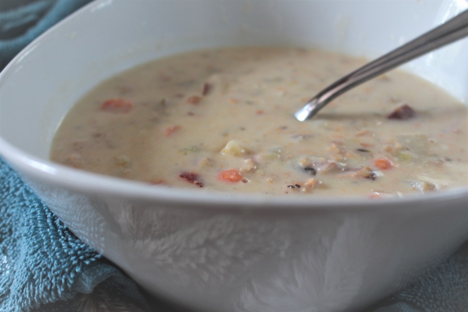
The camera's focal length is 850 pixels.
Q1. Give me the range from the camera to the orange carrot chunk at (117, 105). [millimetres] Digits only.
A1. 370

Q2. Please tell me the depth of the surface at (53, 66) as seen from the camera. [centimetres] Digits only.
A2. 36.1

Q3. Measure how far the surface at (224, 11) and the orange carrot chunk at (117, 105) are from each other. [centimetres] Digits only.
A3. 8.9

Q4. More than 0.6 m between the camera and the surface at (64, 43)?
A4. No

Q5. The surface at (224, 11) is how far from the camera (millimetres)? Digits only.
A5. 428

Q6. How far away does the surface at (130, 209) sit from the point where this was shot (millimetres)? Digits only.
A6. 255

